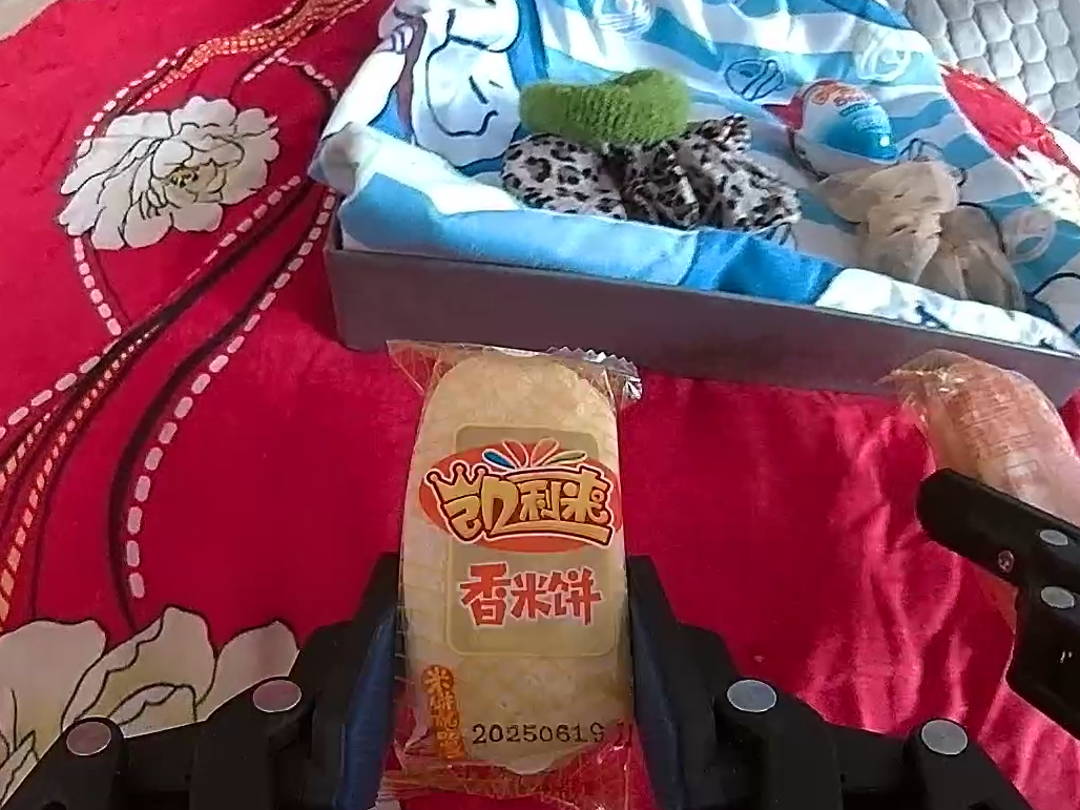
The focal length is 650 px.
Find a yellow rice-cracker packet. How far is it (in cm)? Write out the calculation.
Pixel: (517, 639)
Edges: (403, 592), (625, 596)
Apparent size = √((625 − 403)² + (596 − 592)²) = 222 px
Actual size ≈ 3.7 cm
Distance = focal length × actual size ÷ apparent size = 650 × 3.7 ÷ 222 = 10.8 cm
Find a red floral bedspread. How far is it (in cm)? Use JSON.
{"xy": [44, 449], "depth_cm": 14.2}
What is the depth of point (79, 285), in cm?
17.3
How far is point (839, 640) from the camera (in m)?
0.15
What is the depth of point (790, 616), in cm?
15.4
